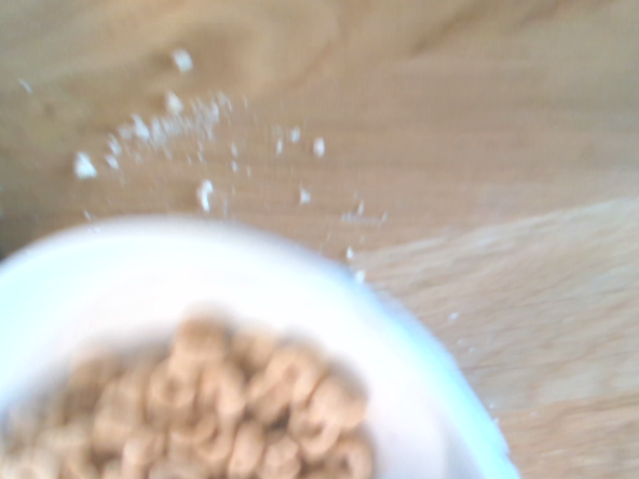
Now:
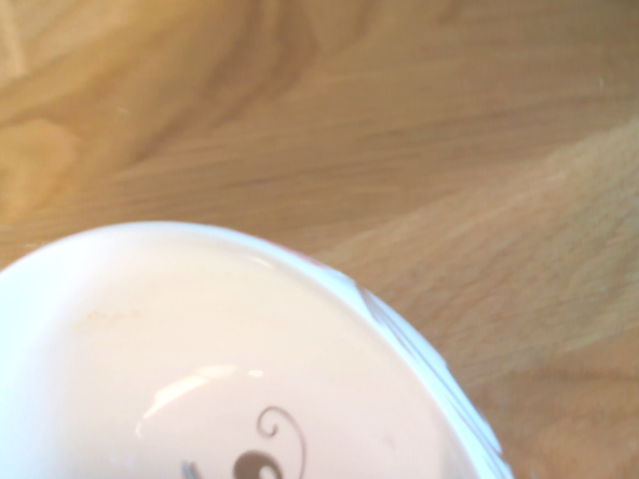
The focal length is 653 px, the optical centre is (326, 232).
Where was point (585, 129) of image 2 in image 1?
out of view
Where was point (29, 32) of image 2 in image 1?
out of view
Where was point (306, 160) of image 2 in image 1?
[627, 82]
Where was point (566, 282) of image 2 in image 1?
out of view
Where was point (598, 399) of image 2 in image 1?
out of view
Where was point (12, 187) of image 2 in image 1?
[256, 54]
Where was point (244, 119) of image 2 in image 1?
[556, 21]
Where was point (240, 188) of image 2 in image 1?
[542, 101]
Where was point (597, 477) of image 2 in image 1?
out of view
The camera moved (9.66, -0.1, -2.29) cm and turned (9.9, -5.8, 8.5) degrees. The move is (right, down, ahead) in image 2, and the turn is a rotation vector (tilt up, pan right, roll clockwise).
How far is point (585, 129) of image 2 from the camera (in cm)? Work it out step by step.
In image 1: out of view, so can't triangulate
Depth ≈ 17.0 cm
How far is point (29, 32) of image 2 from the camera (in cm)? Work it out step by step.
In image 1: out of view, so can't triangulate
Depth ≈ 22.4 cm
